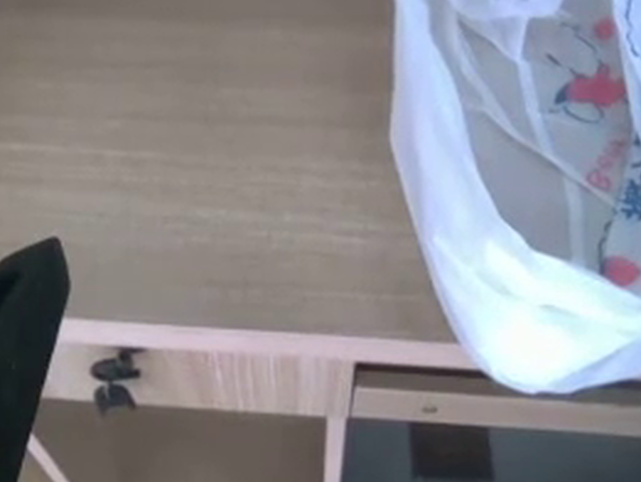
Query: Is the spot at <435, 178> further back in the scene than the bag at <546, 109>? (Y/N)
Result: N.
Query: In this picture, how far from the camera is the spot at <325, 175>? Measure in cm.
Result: Approx. 54.7 cm.
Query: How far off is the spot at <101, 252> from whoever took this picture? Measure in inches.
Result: Approx. 19.8 in.
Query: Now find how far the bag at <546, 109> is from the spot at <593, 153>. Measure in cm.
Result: Approx. 4.9 cm.
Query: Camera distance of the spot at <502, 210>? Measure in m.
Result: Approx. 0.532 m.
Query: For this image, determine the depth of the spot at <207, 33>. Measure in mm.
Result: Approx. 630 mm.
